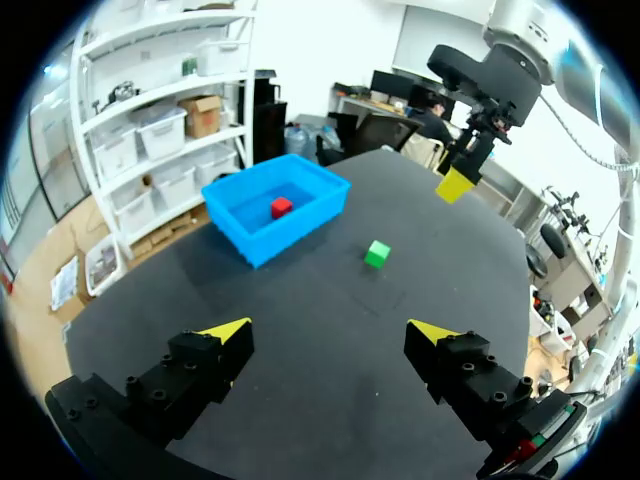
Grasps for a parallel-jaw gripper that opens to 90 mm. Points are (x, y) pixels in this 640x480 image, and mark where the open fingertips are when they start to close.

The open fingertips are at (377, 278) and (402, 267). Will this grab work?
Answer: No

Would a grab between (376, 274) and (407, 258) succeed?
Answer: No

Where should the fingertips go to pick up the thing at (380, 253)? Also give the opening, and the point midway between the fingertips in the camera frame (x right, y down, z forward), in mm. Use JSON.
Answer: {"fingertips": [[362, 250], [389, 264]], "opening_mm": 52, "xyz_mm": [80, 22, 356]}

